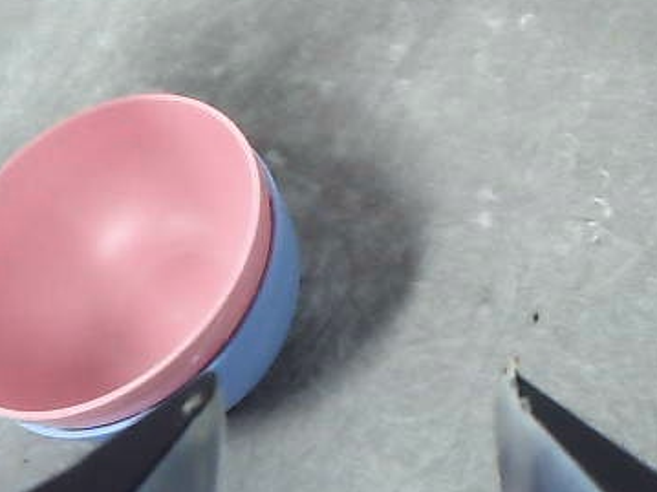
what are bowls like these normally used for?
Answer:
they're normally used for holding or serving food.
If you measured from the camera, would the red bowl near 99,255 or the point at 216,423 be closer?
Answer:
The point at 216,423.
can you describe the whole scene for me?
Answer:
a pink bowl is nested inside a blue one on the left, resting on a grey surface with a dark shadow beside them. the tips of two gripper fingers poke in along the bottom edge. the rest of the surface is mostly bare, with a few small specks and shiny marks.
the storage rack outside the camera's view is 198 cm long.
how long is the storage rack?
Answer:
the storage rack is 198 cm long.
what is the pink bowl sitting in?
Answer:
a blue bowl
